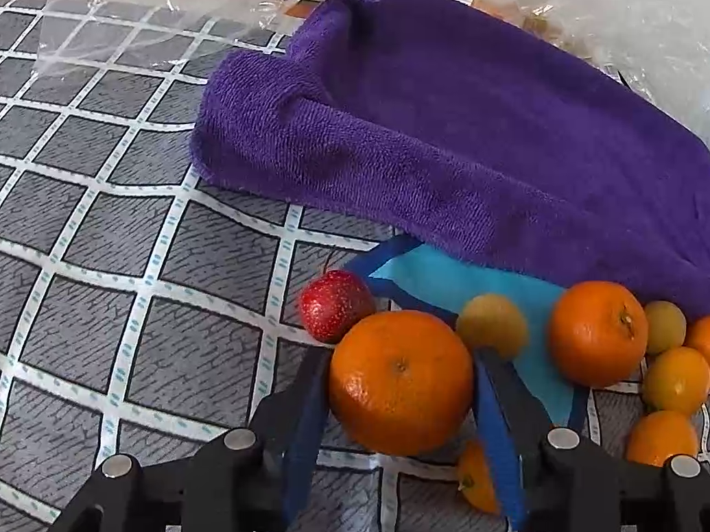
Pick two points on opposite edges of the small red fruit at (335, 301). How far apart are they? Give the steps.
True size ≈ 2.3 cm
Opposite edges: (303, 328), (362, 280)
Size in the image = sqrt((362 - 303)^2 + (328 - 280)^2) = 76 px
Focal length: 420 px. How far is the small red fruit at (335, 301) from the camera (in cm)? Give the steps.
Distance = focal length * true size / size in the image = 420 * 2.3 / 76 = 12.7 cm
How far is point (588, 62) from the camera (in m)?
0.32
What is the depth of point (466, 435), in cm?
12.6
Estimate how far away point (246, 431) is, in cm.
7.6
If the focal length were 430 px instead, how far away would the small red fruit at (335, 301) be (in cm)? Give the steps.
Distance = focal length * true size / size in the image = 430 * 2.3 / 76 = 13.0 cm
